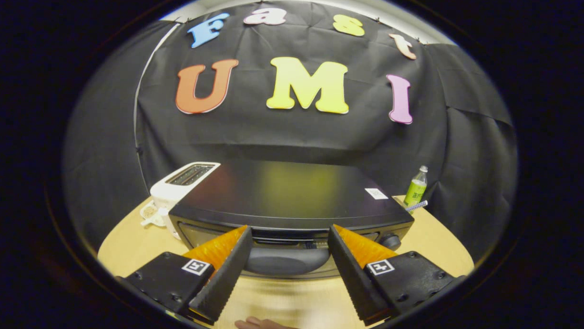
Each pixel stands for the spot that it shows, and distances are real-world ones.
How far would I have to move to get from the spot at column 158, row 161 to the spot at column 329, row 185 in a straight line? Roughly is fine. approximately 89 cm
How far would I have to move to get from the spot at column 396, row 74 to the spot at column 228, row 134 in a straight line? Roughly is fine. approximately 104 cm
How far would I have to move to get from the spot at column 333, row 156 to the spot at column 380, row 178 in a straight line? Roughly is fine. approximately 32 cm
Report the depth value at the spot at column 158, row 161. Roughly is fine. approximately 63 cm
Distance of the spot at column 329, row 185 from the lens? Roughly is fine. approximately 27 cm
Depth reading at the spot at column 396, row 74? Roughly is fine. approximately 63 cm
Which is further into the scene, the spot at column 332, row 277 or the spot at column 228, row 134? the spot at column 228, row 134
